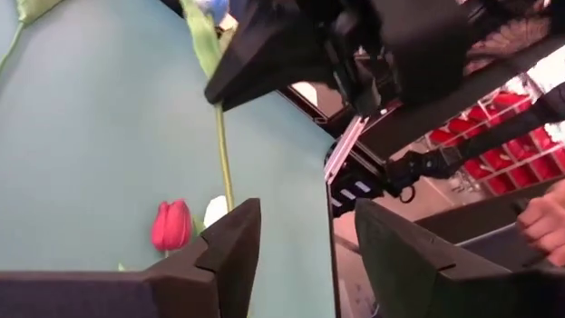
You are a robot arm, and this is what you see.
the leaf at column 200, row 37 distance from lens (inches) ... 7.1
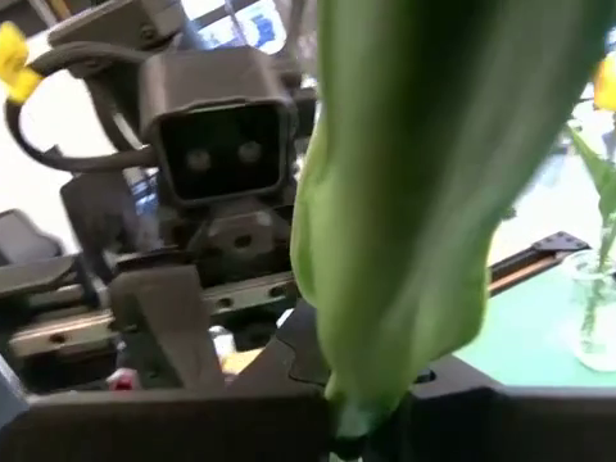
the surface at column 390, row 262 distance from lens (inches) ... 2.2
